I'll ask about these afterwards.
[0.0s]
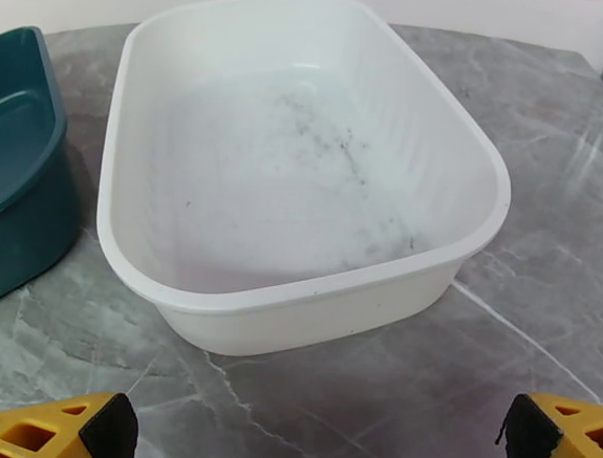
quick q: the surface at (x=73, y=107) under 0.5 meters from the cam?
Yep.
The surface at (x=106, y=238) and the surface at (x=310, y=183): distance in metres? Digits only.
0.13
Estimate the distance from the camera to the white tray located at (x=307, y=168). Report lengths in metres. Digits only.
0.26
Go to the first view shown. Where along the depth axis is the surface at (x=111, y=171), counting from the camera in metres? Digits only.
0.16
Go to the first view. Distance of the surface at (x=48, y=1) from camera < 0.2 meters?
Nope.
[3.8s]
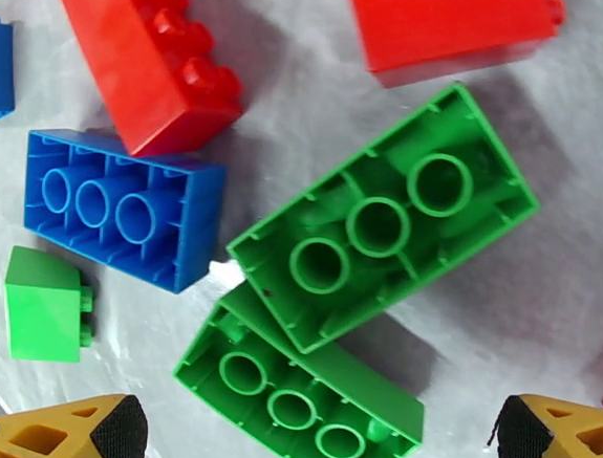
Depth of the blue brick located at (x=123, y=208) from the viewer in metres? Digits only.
0.11
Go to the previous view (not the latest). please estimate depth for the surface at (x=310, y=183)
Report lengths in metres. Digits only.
0.25
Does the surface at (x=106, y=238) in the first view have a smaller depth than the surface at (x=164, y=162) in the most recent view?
Nope.
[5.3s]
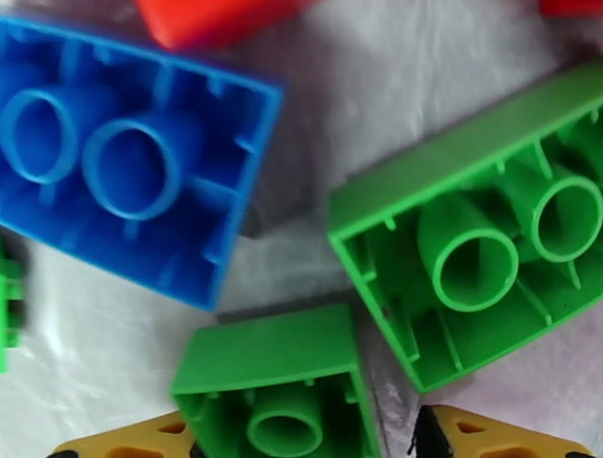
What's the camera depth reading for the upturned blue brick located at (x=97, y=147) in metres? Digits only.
0.05
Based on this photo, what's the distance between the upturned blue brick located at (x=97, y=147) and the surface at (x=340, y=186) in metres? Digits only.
0.04
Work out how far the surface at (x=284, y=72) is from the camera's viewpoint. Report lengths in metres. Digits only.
0.07
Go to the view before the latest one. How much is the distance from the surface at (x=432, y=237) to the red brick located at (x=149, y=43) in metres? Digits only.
0.08
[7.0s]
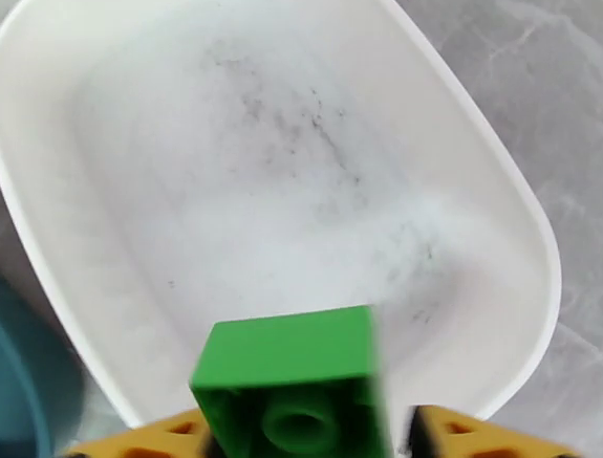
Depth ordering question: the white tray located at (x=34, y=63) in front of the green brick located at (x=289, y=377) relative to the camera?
Nope.
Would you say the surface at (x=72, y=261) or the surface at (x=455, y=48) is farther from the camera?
surface at (x=455, y=48)
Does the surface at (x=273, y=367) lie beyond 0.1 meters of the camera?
Nope.
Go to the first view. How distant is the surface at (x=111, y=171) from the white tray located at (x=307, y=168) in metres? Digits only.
0.12
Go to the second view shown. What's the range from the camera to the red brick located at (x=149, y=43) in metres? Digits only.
0.09
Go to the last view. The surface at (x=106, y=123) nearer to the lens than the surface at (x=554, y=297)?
Nope.
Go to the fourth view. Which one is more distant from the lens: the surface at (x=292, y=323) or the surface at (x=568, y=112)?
surface at (x=568, y=112)
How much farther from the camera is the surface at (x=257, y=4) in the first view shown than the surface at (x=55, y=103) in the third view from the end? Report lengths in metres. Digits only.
0.15
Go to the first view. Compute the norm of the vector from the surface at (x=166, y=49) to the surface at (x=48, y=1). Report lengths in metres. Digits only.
0.27
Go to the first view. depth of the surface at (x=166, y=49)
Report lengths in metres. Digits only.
0.28
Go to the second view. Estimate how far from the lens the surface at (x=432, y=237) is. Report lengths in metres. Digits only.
0.10
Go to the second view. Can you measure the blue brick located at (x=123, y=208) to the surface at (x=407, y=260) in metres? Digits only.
0.07
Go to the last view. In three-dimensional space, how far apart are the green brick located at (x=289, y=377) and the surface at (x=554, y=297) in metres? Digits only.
0.12
